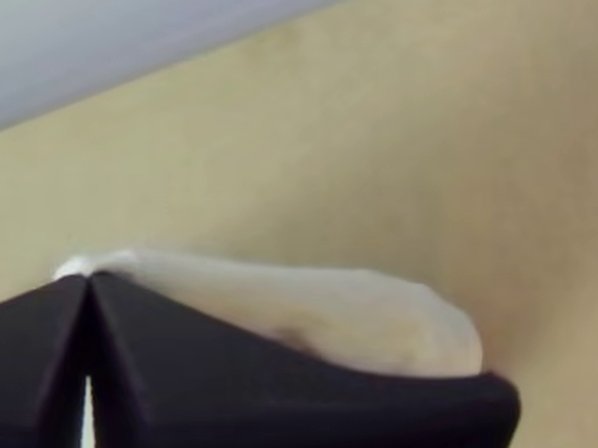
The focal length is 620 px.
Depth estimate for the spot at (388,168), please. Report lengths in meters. ~0.364 meters
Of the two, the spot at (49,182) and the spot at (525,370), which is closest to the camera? the spot at (525,370)
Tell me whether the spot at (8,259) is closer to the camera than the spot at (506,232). no
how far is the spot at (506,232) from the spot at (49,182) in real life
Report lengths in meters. ~0.359 meters
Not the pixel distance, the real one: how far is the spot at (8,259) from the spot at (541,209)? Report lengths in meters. ~0.409 meters
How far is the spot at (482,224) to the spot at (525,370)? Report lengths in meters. ~0.083 meters
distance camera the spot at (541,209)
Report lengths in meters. ~0.320 meters
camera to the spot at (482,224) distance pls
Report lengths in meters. ~0.333 meters
